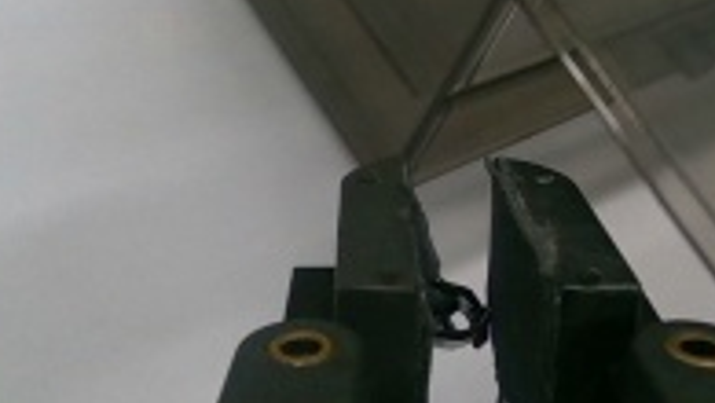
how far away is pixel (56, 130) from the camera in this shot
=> Approximately 180 millimetres
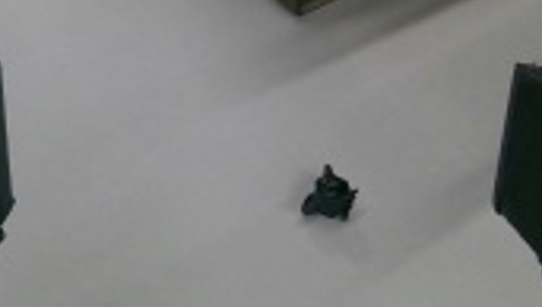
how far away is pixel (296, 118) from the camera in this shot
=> Approximately 226 millimetres
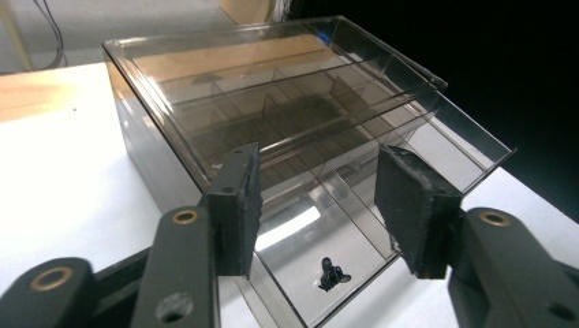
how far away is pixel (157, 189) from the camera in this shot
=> Approximately 207 millimetres
